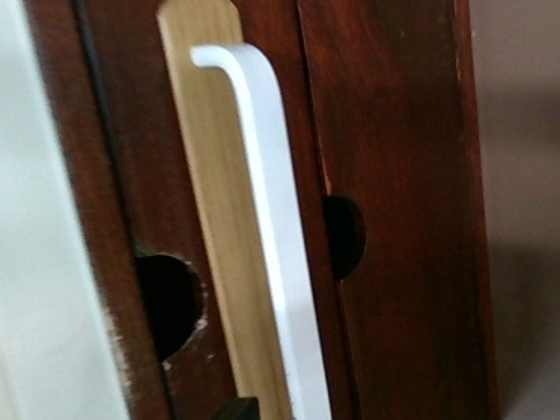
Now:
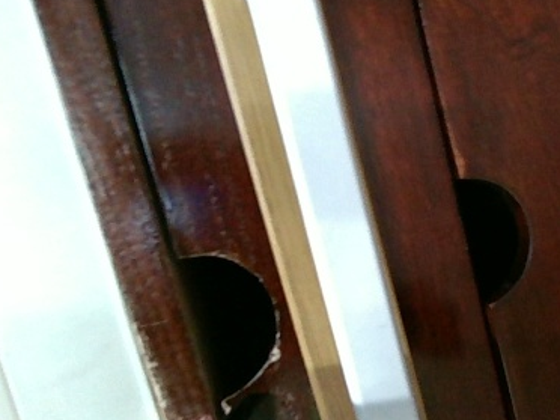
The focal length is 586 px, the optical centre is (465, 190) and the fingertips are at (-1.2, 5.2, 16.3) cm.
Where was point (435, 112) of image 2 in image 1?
[314, 150]
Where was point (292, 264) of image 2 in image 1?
[223, 258]
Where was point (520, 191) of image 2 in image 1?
[362, 204]
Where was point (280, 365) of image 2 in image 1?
[206, 331]
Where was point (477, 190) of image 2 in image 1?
[334, 203]
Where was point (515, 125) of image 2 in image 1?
[362, 159]
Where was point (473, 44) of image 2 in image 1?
[340, 103]
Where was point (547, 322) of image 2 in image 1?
[373, 292]
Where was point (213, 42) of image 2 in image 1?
[173, 98]
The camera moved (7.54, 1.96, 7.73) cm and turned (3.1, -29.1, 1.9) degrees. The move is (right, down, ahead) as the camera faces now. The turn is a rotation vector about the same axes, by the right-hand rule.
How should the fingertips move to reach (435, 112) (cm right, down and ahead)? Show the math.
Same point in image 1: (314, 150)
Lens distortion: small
With the camera's turn undone = (314, 150) rotated by (-3.1, 29.1, -1.9) degrees = (617, 182)
Disparity in x = 617 - 435 = 182 px
Pixels from centre = 617 - 465 = 152 px
Depth = (focal length * move right - pixels from centre * move ahead) / disparity = (586 * 7.54 - 152 * 7.73) / 182 = (4418.44 - 1174.96) / 182 = 3243.48 / 182 = 17.8 cm
Right of the camera = (x - centre x) * depth / focal length = (435 - 465) * 17.8 / 586 = -0.9 cm
Down from the camera = (y - centre y) * depth / focal length = (112 - 190) * 17.8 / 586 = -2.4 cm
Offset = (right, down, depth) - fingertips = (-0.9, -2.4, 17.8) - (-1.2, 5.2, 16.3) = (0.3, -7.6, 1.5) cm
Between the fingers? no
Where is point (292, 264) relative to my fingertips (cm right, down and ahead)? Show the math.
Same point in image 1: (223, 258)
Lens distortion: small
With the camera's turn undone = (223, 258) rotated by (-3.1, 29.1, -1.9) degrees = (536, 288)
Disparity in x = 536 - 292 = 244 px
Pixels from centre = 536 - 465 = 71 px
Depth = (focal length * move right - pixels from centre * move ahead) / disparity = (586 * 7.54 - 71 * 7.73) / 244 = (4418.44 - 548.83) / 244 = 3869.61 / 244 = 15.9 cm
Right of the camera = (x - centre x) * depth / focal length = (292 - 465) * 15.9 / 586 = -4.7 cm
Down from the camera = (y - centre y) * depth / focal length = (264 - 190) * 15.9 / 586 = 2.0 cm
Offset = (right, down, depth) - fingertips = (-4.7, 2.0, 15.9) - (-1.2, 5.2, 16.3) = (-3.5, -3.2, -0.4) cm
Between the fingers? no
